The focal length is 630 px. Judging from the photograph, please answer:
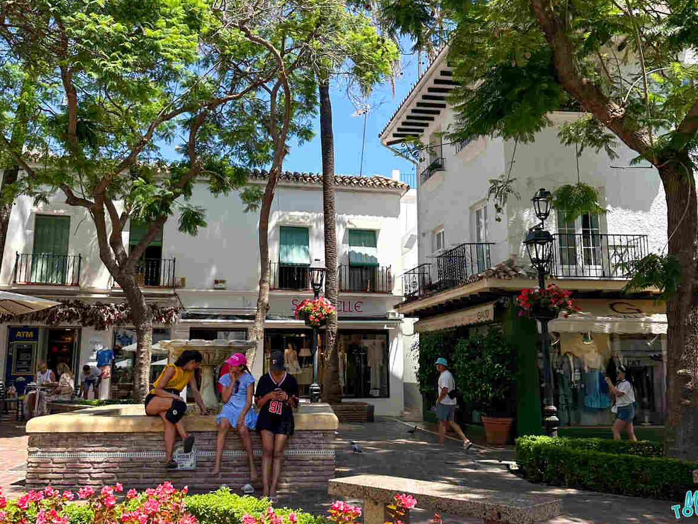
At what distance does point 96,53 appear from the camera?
375 inches

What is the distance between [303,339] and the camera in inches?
831

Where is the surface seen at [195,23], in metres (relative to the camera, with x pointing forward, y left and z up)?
(11.05, 2.69, 4.16)

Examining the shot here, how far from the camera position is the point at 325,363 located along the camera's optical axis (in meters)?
17.2

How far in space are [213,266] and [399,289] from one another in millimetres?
6390

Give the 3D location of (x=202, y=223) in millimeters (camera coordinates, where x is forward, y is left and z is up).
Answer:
(13742, 3174, 834)

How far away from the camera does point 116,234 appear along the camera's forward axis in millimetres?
13143

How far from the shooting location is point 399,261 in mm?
22278

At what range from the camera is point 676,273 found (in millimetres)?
7598

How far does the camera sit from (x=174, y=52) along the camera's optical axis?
9.80m

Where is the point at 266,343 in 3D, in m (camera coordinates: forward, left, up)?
(20.88, 2.72, -2.68)

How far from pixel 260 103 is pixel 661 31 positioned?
8.67 metres

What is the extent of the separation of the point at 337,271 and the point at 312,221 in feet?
12.1

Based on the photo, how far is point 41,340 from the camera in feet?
67.1

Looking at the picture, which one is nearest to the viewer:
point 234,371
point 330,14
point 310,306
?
point 234,371

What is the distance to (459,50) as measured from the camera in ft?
28.6

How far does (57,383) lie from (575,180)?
13448mm

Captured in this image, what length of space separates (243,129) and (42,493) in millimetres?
11299

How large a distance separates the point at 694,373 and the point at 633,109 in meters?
3.81

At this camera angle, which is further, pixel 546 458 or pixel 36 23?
pixel 36 23

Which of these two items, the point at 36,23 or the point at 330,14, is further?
the point at 330,14

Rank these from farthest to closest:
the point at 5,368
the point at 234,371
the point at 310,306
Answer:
the point at 5,368 → the point at 310,306 → the point at 234,371
